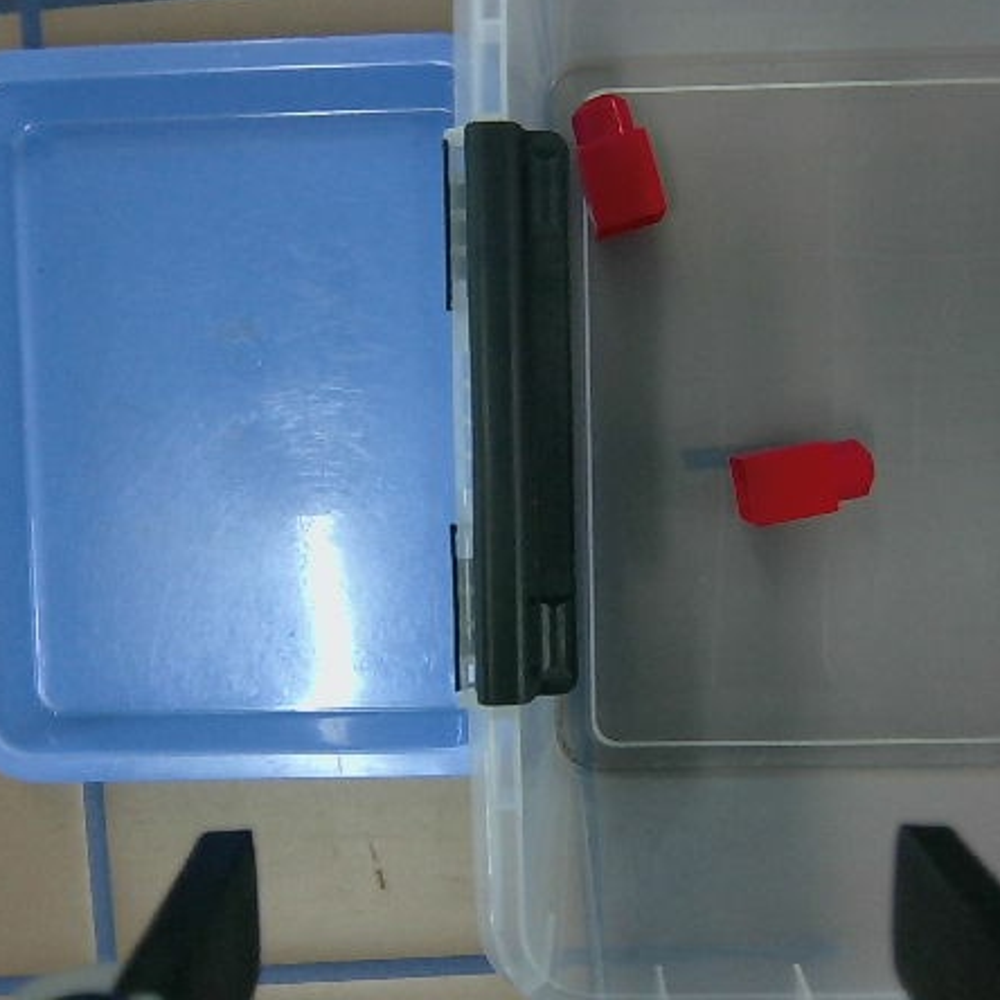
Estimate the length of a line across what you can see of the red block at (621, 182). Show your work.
Real span ≈ 5.9 cm
Edge pixels: (599, 98), (634, 229)
Span in pixels = √((634 - 599)² + (229 - 98)²) = 136 px
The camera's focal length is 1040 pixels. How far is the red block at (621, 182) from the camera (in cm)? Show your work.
Distance = focal length × real span / span in pixels = 1040 × 5.9 / 136 = 45.1 cm
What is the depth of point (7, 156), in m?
0.498
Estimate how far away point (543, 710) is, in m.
0.339
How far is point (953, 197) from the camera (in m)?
0.484
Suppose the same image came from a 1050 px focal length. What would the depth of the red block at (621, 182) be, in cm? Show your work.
Distance = focal length × real span / span in pixels = 1050 × 5.9 / 136 = 45.6 cm
